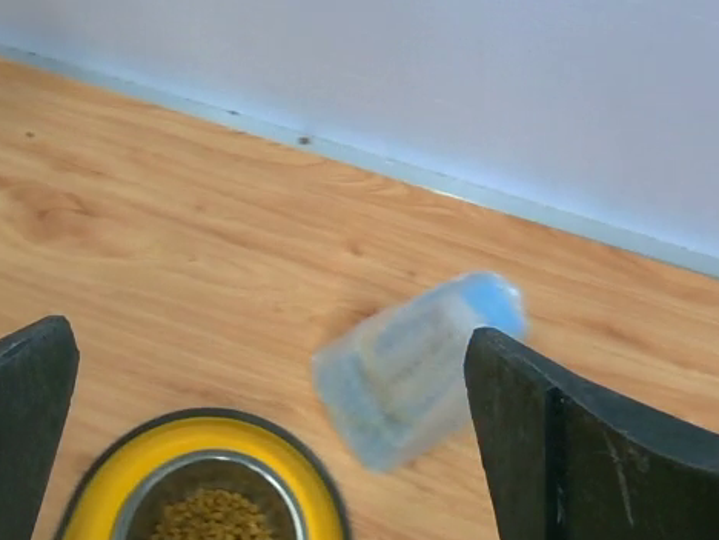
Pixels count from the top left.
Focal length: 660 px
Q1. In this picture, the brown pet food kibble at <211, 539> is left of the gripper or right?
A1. left

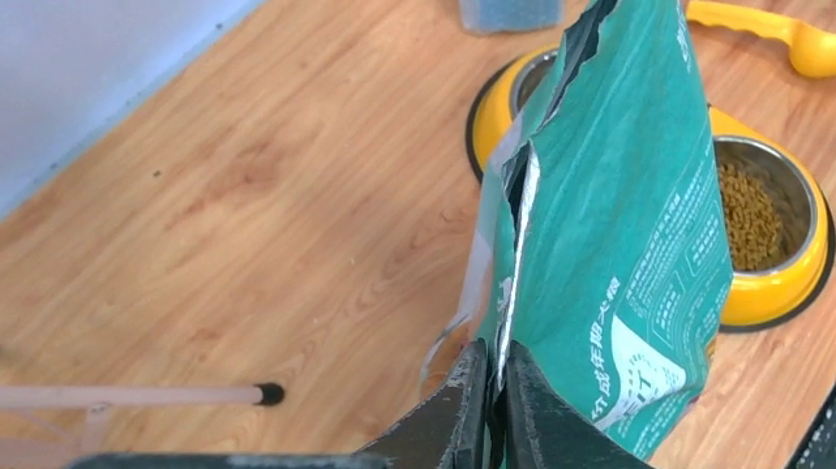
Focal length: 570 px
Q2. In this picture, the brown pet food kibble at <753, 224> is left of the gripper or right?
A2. right

